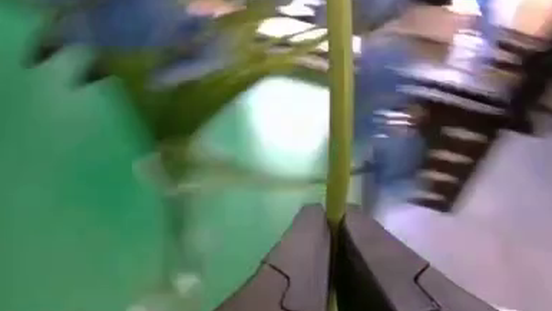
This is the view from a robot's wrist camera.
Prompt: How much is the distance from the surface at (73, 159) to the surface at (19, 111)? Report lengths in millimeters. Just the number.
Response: 101

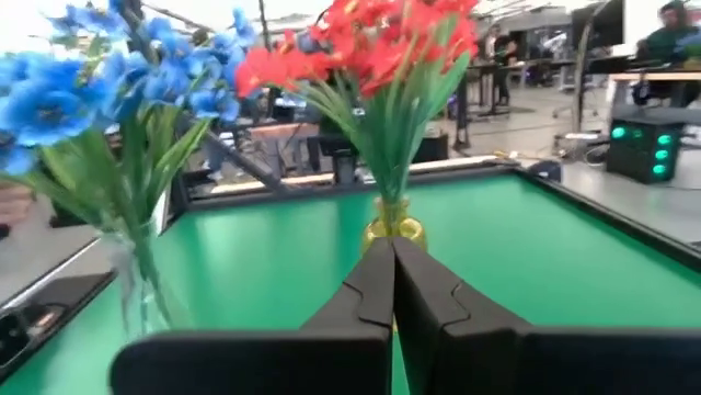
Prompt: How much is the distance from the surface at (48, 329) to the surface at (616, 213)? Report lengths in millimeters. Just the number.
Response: 742

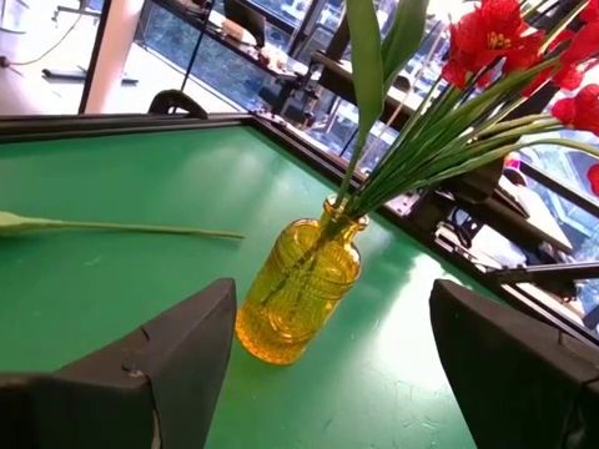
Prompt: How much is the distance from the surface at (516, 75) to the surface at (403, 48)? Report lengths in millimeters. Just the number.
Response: 57

